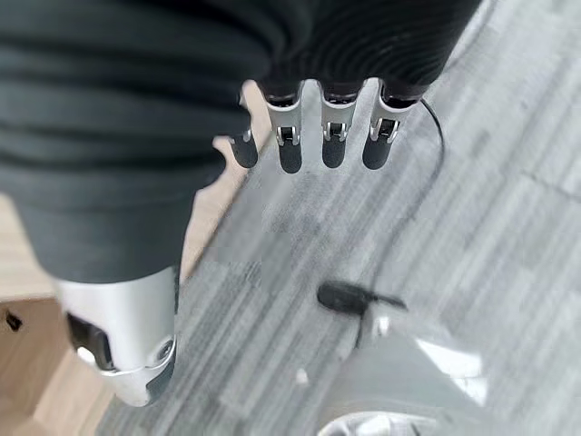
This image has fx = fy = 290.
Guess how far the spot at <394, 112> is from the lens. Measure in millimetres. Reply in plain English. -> Seen from the camera, the spot at <394, 112> lies at a depth of 128 millimetres.
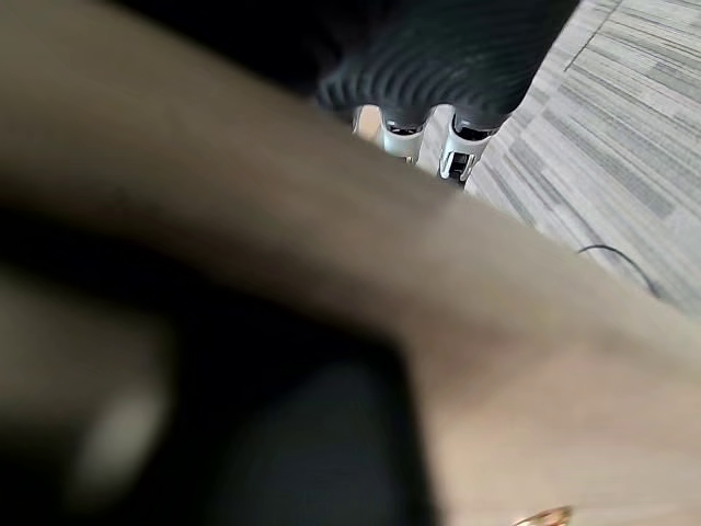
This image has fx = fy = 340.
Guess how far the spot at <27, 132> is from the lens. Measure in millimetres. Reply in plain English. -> Seen from the camera, the spot at <27, 132> lies at a depth of 45 millimetres.
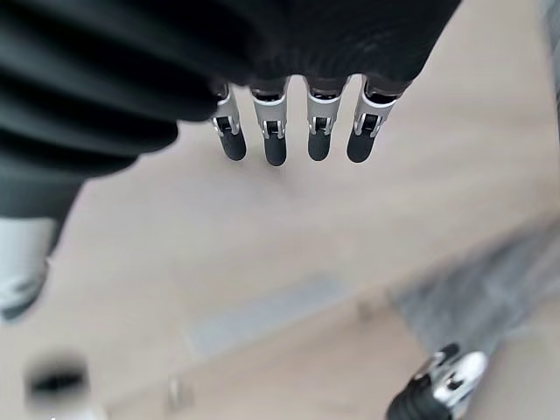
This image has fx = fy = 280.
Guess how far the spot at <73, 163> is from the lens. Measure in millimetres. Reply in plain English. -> Seen from the camera, the spot at <73, 163> lies at a depth of 78 millimetres.
